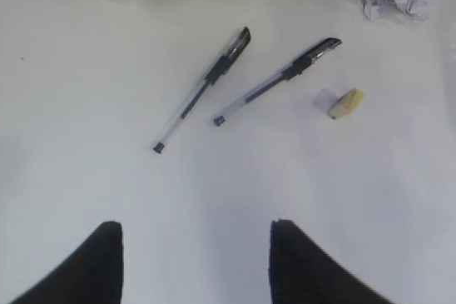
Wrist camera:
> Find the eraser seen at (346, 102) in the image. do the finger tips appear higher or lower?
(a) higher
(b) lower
(b)
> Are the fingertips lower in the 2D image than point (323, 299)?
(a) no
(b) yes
(a)
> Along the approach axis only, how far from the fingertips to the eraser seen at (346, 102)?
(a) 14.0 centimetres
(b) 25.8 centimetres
(b)
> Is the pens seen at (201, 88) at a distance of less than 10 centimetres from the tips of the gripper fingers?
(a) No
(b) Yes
(a)
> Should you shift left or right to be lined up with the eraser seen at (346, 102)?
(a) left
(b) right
(b)
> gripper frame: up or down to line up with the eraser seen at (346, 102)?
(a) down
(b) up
(a)
